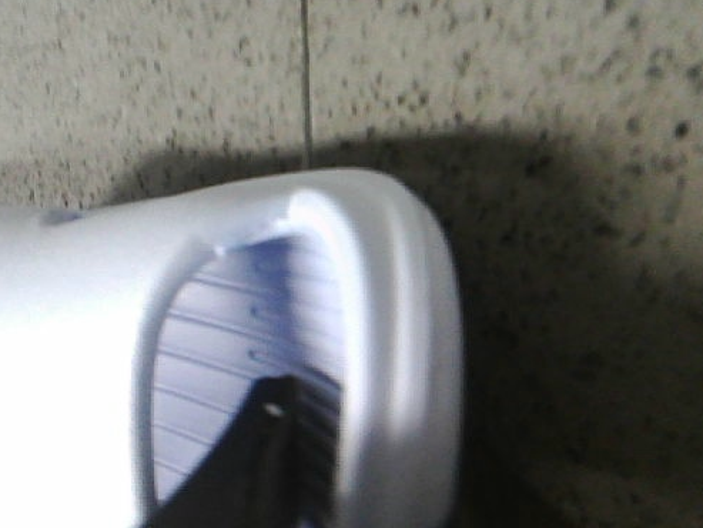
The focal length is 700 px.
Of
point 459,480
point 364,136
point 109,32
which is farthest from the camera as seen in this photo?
point 109,32

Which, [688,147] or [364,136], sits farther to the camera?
[364,136]

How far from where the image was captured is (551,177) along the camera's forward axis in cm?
11.1

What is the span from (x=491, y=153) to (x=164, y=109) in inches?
3.74

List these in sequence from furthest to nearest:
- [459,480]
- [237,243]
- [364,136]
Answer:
[364,136] > [237,243] > [459,480]

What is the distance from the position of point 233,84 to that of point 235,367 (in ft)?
0.21

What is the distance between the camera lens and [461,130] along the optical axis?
0.395ft

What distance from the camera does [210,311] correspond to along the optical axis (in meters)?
0.14

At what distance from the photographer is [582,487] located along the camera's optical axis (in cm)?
11.1

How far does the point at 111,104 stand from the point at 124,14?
0.02 m

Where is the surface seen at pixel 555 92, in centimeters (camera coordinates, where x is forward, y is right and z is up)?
(10.9, 3.2, 2.7)

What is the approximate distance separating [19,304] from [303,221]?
0.06m

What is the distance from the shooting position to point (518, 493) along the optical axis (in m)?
0.08

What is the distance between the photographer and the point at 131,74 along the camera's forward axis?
0.18 meters

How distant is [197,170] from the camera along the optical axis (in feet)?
0.56

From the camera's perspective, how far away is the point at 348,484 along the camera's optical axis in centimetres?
9.4

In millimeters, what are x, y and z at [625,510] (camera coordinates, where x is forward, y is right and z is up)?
(107, 40, -36)

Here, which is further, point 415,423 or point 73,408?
point 73,408

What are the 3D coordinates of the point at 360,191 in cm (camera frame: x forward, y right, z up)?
(10.7, 0.1, 1.1)

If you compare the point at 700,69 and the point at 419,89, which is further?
the point at 419,89

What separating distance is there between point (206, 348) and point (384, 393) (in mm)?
58

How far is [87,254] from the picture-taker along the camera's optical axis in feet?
0.41

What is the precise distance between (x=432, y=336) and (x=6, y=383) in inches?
3.29
